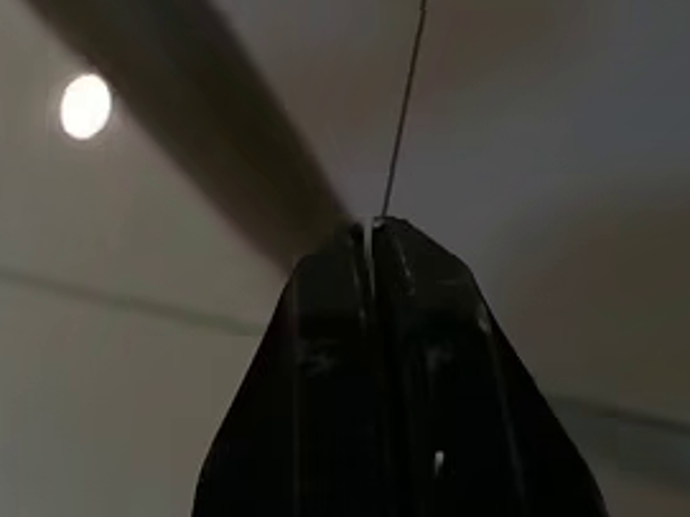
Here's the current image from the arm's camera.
> What's the camera depth reading for the spot at pixel 393,434? In centimeters, please. A rough figure will do. Reply in plain English.
About 8 centimetres from the camera.
> What's the camera depth reading for the spot at pixel 332,444? In centimeters, please. A rough figure will do. Reply in plain English.
About 8 centimetres from the camera.
> What's the camera depth reading for the spot at pixel 457,304? In centimeters, please. A rough figure will do. Reply in plain English.
About 9 centimetres from the camera.
> What's the camera depth reading for the spot at pixel 268,373? In centimeters, please. A rough figure will do. Reply in plain English.
About 9 centimetres from the camera.
> What's the camera depth reading for the spot at pixel 1,339? In centimeters, please. A rough figure will do. Reply in plain English.
About 84 centimetres from the camera.
> What's the camera depth reading for the spot at pixel 103,311? In centimeters, please. A rough figure will do. Reply in plain English.
About 80 centimetres from the camera.
